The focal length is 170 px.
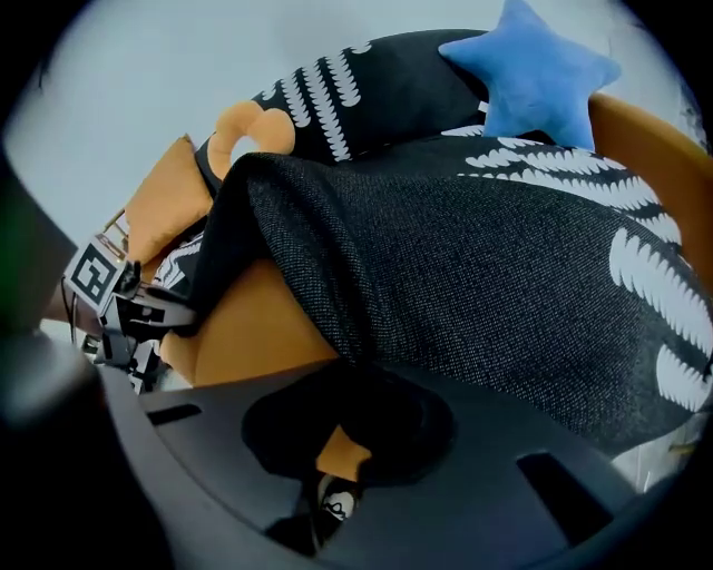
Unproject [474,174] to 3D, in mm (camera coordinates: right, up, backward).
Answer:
(144, 130, -156)

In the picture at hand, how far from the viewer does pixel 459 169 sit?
170mm

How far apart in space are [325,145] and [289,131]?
9.8 centimetres

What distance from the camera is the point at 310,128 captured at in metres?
0.327

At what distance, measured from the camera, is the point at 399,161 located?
0.243 metres

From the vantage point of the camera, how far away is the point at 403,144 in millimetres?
305

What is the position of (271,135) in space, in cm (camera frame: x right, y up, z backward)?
(-20.1, 35.7, -30.6)

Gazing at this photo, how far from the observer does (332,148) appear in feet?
1.197

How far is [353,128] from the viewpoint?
0.318 meters

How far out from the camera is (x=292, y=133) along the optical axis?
311 mm

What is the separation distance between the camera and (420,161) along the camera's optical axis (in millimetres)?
217

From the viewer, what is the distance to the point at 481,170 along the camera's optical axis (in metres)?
0.155

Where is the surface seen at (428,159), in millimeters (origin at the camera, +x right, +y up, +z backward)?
(114, 188, -213)

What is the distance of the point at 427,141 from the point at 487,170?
192mm
